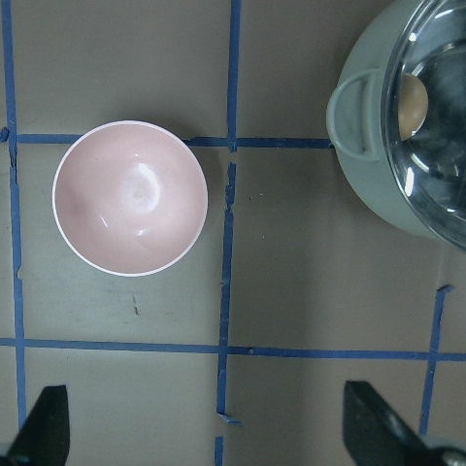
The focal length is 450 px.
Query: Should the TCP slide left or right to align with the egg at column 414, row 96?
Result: right
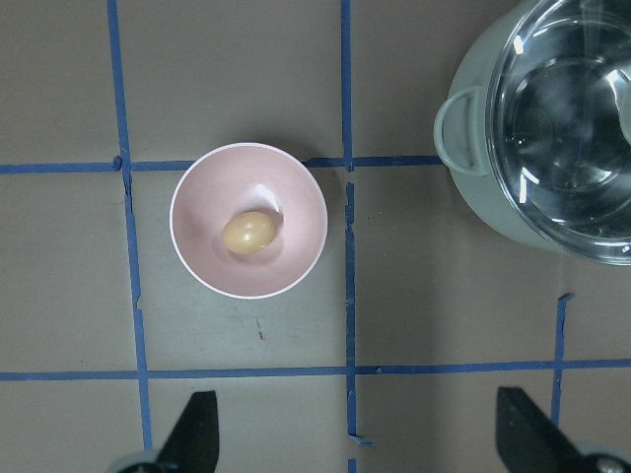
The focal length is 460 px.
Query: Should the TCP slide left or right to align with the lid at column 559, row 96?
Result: right
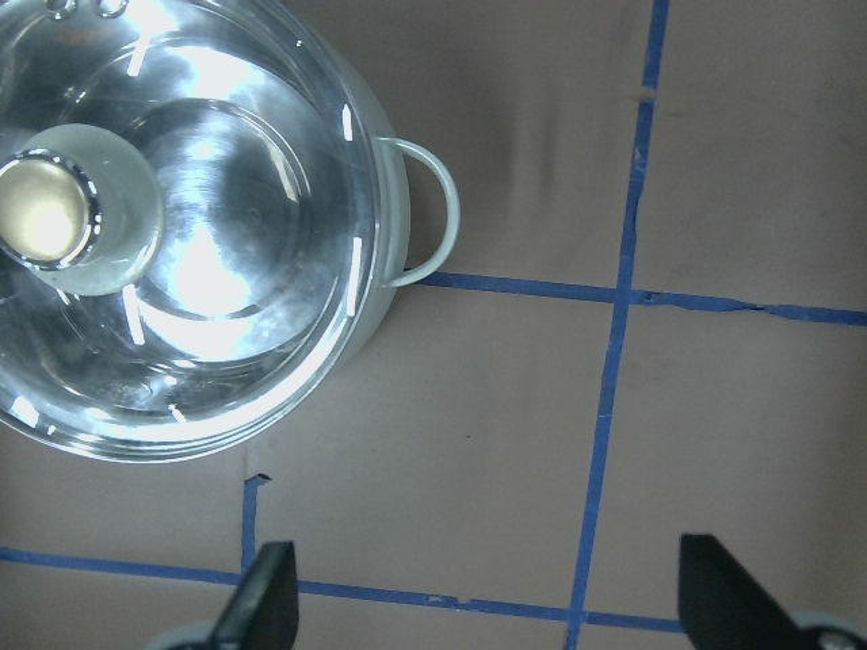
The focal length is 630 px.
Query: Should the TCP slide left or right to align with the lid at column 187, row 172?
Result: left
